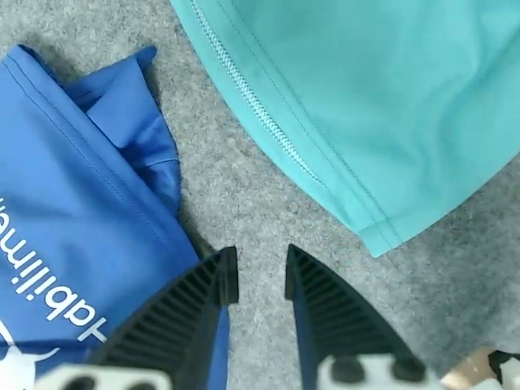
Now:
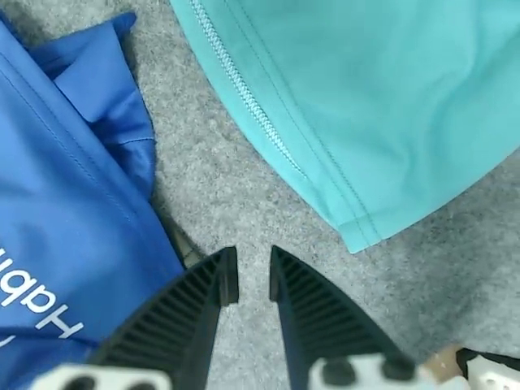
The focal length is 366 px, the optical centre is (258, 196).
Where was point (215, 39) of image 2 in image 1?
[229, 64]
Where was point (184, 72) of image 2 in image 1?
[203, 96]
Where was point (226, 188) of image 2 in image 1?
[247, 201]
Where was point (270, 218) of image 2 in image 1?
[291, 228]
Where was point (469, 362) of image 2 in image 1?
[502, 365]
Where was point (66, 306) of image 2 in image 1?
[104, 319]
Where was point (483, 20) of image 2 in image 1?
[484, 24]
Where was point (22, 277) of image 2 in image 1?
[64, 292]
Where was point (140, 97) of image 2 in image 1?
[164, 122]
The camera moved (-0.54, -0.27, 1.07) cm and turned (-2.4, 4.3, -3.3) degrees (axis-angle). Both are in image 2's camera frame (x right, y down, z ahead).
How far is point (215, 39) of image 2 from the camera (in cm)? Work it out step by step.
Same point in image 1: (229, 64)
Lens distortion: small
Without the rotation = (229, 64) rotated by (2.4, -4.3, 3.3) degrees = (209, 43)
Shift in x = 209 - 215 = -6 px, too small to triangulate
Depth ≈ 20.5 cm
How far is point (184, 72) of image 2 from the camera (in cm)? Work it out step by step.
Same point in image 1: (203, 96)
Lens distortion: small
Without the rotation = (203, 96) rotated by (2.4, -4.3, 3.3) degrees = (180, 74)
Shift in x = 180 - 184 = -4 px, too small to triangulate
Depth ≈ 21.2 cm
